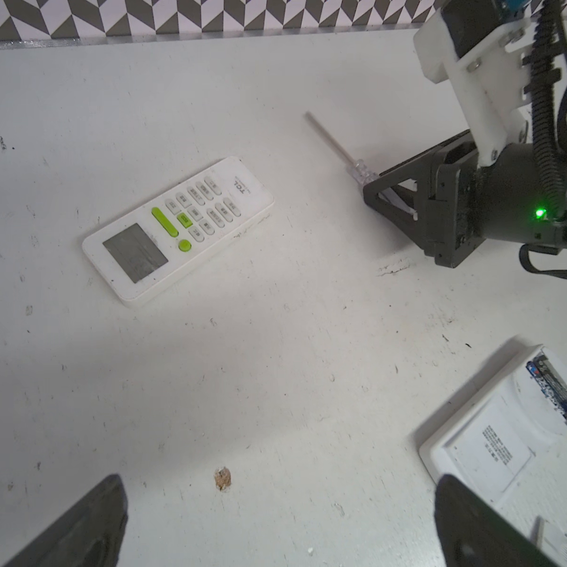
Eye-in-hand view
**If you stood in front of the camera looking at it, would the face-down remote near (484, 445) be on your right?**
no

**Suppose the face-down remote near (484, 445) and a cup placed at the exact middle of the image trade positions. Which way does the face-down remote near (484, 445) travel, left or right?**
left

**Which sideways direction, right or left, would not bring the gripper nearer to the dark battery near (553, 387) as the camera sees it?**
left

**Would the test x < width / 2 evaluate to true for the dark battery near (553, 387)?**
no

